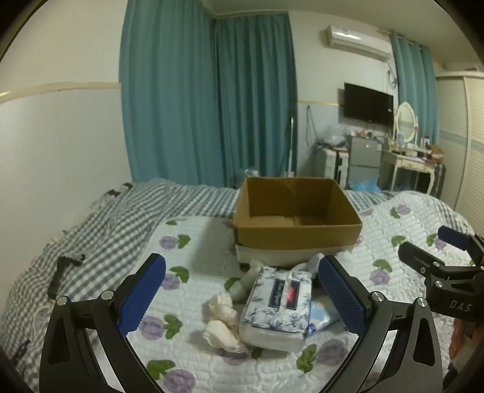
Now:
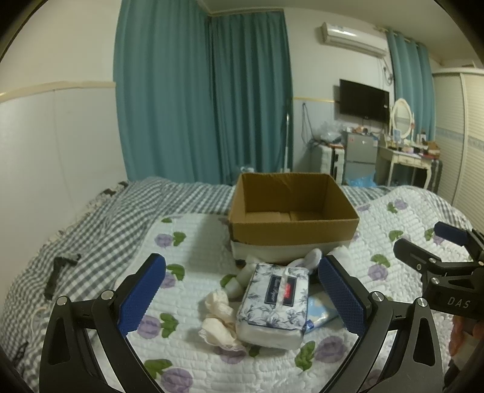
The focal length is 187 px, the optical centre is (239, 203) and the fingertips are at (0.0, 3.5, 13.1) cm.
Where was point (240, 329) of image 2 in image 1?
[243, 331]
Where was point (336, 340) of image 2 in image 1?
[337, 343]
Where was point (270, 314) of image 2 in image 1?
[274, 317]
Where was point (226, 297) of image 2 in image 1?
[230, 300]
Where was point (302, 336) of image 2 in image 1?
[304, 339]
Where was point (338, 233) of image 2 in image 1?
[341, 238]
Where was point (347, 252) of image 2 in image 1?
[349, 256]
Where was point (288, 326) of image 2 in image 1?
[291, 329]
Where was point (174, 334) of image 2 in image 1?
[177, 336]
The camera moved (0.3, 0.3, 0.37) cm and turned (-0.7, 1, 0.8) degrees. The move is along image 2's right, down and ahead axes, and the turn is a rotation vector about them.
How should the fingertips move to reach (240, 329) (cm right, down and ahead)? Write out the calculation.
Same point in image 1: (243, 331)
Lens distortion: too large to triangulate
Estimated depth ~ 18.5 cm
Right of the camera ~ 0.1 cm
Down from the camera ~ 14.9 cm
Offset = (right, down, depth) - fingertips = (0.1, 14.9, 18.5) - (0.0, 3.5, 13.1) = (0.1, 11.4, 5.4) cm
Between the fingers? no
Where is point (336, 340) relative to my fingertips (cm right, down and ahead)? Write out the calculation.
Same point in image 1: (337, 343)
Lens distortion: too large to triangulate
Estimated depth ~ 17.8 cm
Right of the camera ~ 13.3 cm
Down from the camera ~ 18.9 cm
Offset = (right, down, depth) - fingertips = (13.3, 18.9, 17.8) - (0.0, 3.5, 13.1) = (13.3, 15.4, 4.7) cm
Between the fingers? no
